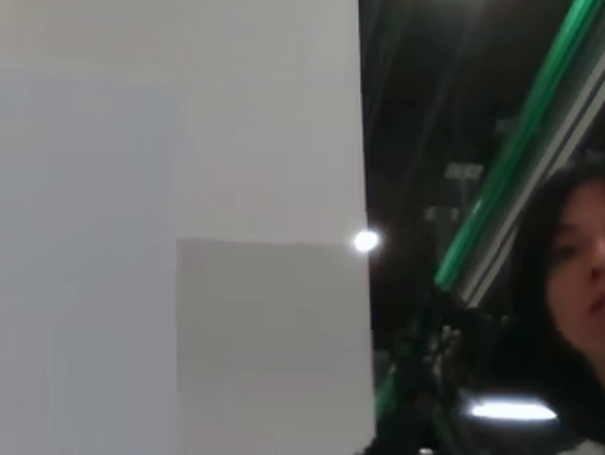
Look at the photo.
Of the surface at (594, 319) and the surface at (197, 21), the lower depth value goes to the surface at (594, 319).
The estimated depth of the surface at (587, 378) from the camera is 1.25 m.
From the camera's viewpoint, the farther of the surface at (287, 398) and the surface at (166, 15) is the surface at (166, 15).
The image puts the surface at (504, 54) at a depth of 3.94 m.
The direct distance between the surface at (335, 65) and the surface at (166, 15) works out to 0.33 m.
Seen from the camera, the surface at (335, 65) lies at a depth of 2.09 m.
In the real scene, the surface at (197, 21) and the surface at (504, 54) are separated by 2.04 m, point to point.
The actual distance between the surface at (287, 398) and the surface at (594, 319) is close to 0.65 m.
